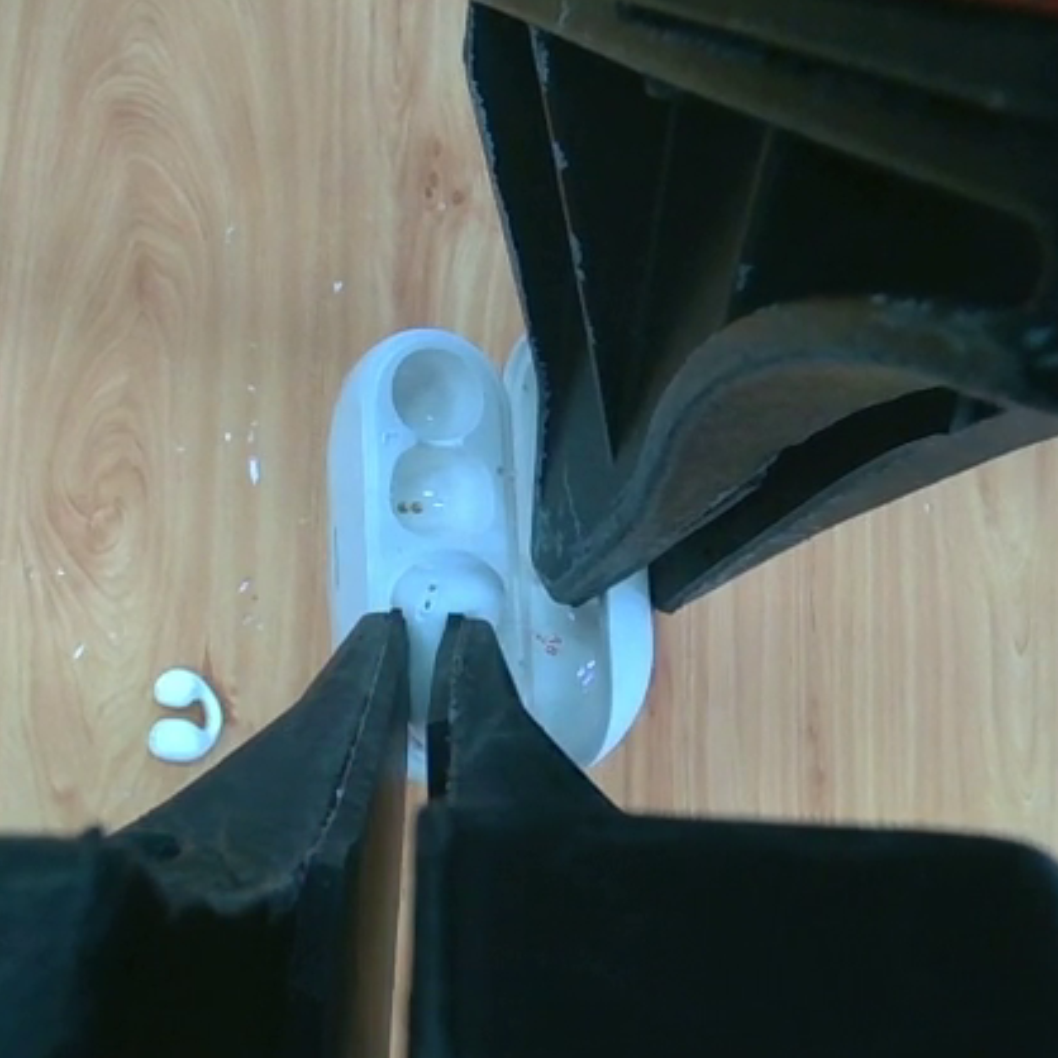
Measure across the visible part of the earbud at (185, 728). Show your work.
Real span ≈ 2.8 cm
Opposite edges: (182, 764), (192, 670)
Span in the image = √((192 − 182)² + (764 − 670)²) = 95 px
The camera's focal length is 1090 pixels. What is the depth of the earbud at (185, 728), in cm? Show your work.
Distance from the camera = focal length × real span ÷ span in the image = 1090 × 2.8 ÷ 95 = 32.1 cm
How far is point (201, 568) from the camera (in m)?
0.348
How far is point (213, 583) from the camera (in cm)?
34.9
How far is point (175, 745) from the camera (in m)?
0.332
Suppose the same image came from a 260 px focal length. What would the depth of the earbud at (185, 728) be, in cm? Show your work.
Distance from the camera = focal length × real span ÷ span in the image = 260 × 2.8 ÷ 95 = 7.7 cm
